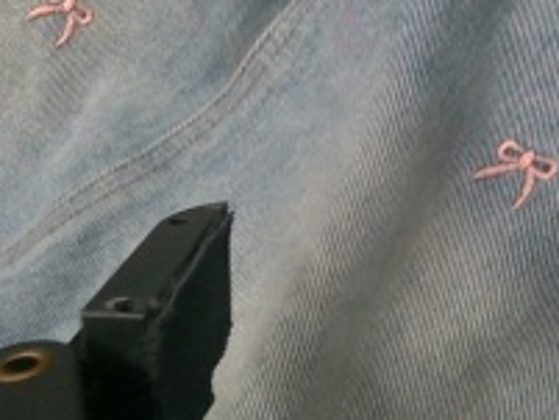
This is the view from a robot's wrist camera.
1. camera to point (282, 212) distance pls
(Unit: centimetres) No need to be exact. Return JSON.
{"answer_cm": 15}
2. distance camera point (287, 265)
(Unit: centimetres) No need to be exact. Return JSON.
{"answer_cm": 14}
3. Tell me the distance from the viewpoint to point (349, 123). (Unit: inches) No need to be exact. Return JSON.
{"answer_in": 6}
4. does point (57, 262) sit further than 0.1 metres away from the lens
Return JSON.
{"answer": true}
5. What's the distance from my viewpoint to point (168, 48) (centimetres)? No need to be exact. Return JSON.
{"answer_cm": 20}
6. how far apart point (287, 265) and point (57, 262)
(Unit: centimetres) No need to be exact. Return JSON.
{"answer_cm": 8}
